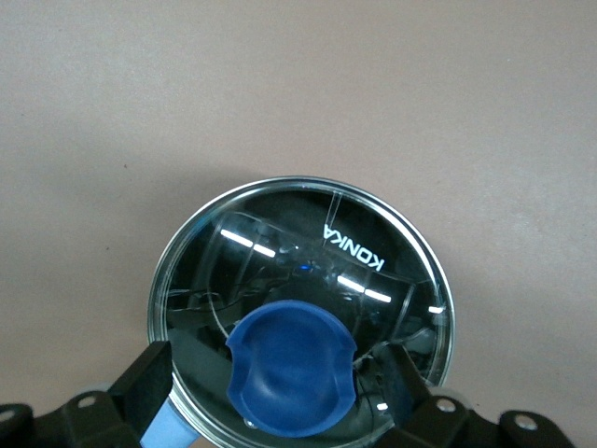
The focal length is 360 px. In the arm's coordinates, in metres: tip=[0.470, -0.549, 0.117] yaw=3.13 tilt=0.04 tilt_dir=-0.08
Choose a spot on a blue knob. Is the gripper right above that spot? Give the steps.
Blue knob: at (292, 369)
Where the gripper would land: (278, 364)
Offset right in the picture ~ 0.007 m
Offset up in the picture ~ 0.000 m
Picture right, in the arm's axes = (cos(yaw), sin(yaw)) = (cos(3.13), sin(3.13)) = (-1.000, 0.012)
Picture up, in the arm's axes = (-sin(yaw), cos(yaw)) = (-0.012, -1.000)
Move = offset right * picture right + offset up * picture up = 0.007 * (-1.000, 0.012) + 0.000 * (-0.012, -1.000) = (-0.007, 0.000) m
New position = tip + move = (0.470, -0.549) + (-0.007, 0.000) = (0.463, -0.549) m
Distance to move = sqrt((-0.007)**2 + 0.000**2) = 0.007 m
Lined up (within 0.02 m)? 0.007 < 0.02, so yes
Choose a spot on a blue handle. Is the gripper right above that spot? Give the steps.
Blue handle: at (168, 430)
Where the gripper would land: (278, 364)
Offset right in the picture ~ -0.073 m
Offset up in the picture ~ -0.064 m
Picture right, in the arm's axes = (cos(yaw), sin(yaw)) = (cos(3.13), sin(3.13)) = (-1.000, 0.012)
Picture up, in the arm's axes = (-sin(yaw), cos(yaw)) = (-0.012, -1.000)
Move = offset right * picture right + offset up * picture up = -0.073 * (-1.000, 0.012) + (-0.064) * (-0.012, -1.000) = (0.074, 0.063) m
New position = tip + move = (0.470, -0.549) + (0.074, 0.063) = (0.544, -0.486) m
Distance to move = sqrt(0.074**2 + 0.063**2) = 0.097 m
Lined up (within 0.02 m)? 0.097 >= 0.02, so no
